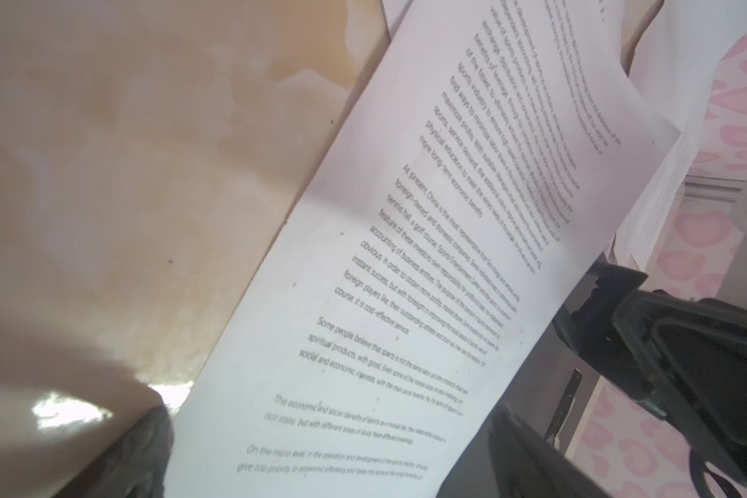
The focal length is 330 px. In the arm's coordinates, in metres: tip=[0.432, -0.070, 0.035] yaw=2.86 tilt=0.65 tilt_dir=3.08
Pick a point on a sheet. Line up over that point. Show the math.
Sheet: pixel (500, 147)
Going straight down, the gripper lands at: (275, 368)
Offset right in the image: about 0.126 m
Offset up in the image: about 0.065 m
Image right, in the arm's axes = (cos(yaw), sin(yaw)) = (cos(2.86), sin(2.86)) = (-0.961, 0.278)
Image up, in the arm's axes = (-sin(yaw), cos(yaw)) = (-0.278, -0.961)
Move = offset right * image right + offset up * image up = 0.126 * (-0.961, 0.278) + 0.065 * (-0.278, -0.961) = (-0.139, -0.027) m
Target = tip + move = (0.432, -0.070) + (-0.139, -0.027) = (0.293, -0.097) m
Length of the move = sqrt((-0.139)^2 + (-0.027)^2) = 0.142 m
Lined up already (within 0.02 m)? 0.142 >= 0.02, so no
